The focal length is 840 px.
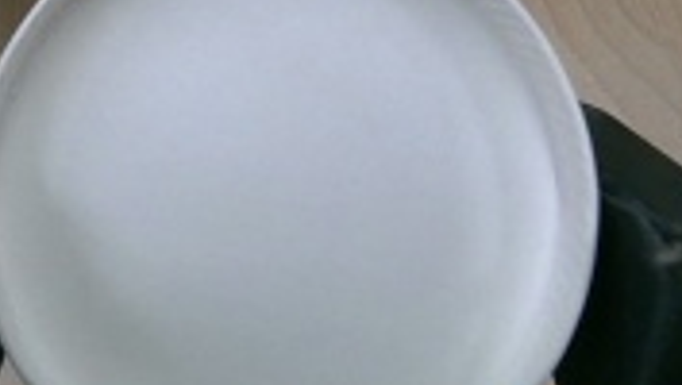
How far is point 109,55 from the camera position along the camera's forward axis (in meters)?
0.076

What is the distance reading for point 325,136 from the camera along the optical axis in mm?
79

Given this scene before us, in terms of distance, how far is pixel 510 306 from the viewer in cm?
8.1

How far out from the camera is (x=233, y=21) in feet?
0.254

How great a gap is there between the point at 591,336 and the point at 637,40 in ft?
0.588

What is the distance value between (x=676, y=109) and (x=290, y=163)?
0.604 ft

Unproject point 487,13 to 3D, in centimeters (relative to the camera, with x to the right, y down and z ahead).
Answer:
(1.3, -1.7, 8.1)

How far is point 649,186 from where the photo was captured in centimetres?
8.4

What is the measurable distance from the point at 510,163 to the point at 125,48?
0.038 meters

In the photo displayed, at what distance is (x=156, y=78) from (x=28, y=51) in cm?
1.2

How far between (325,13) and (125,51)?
0.76 inches

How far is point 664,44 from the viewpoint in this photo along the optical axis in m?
0.247

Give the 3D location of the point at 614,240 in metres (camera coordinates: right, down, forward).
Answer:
(0.024, 0.004, 0.083)

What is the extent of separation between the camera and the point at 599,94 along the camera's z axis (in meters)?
0.242

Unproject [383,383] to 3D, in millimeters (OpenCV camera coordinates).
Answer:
(3, 17, 79)

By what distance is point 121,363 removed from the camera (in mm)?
76

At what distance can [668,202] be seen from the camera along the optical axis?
0.081 meters
